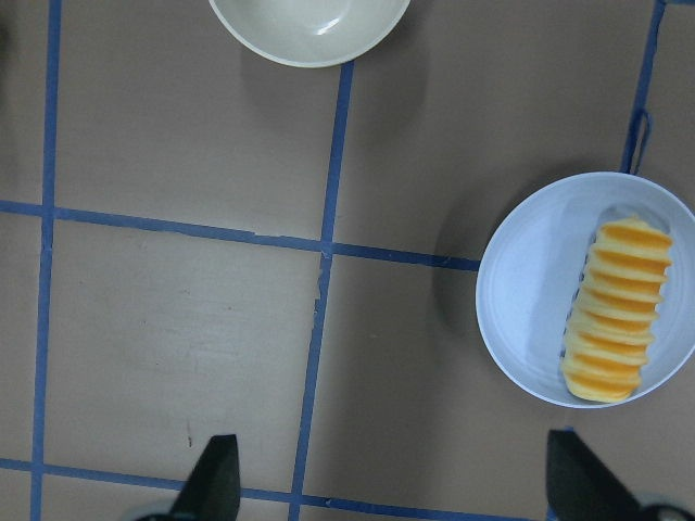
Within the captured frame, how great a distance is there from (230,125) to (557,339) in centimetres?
33.9

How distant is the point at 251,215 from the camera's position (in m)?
0.431

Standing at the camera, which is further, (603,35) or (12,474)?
(12,474)

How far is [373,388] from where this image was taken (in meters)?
0.456

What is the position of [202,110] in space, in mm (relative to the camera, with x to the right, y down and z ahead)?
(-122, -126, 417)

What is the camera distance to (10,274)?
437mm

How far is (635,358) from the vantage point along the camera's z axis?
40.5 cm

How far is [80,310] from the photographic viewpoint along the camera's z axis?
1.453 ft

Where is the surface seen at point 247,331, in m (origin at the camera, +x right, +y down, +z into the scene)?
(-0.092, 0.061, 0.447)

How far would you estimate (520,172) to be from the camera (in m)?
0.427

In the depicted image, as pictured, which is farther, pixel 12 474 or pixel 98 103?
pixel 12 474

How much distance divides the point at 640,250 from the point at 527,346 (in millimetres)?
122

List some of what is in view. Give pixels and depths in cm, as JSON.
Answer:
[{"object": "bread", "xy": [613, 325], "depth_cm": 40.1}]

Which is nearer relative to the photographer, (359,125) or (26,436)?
(359,125)

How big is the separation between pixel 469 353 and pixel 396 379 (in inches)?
2.73

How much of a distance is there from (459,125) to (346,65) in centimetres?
10.5

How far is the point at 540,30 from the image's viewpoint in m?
0.408

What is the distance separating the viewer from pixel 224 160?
424 millimetres
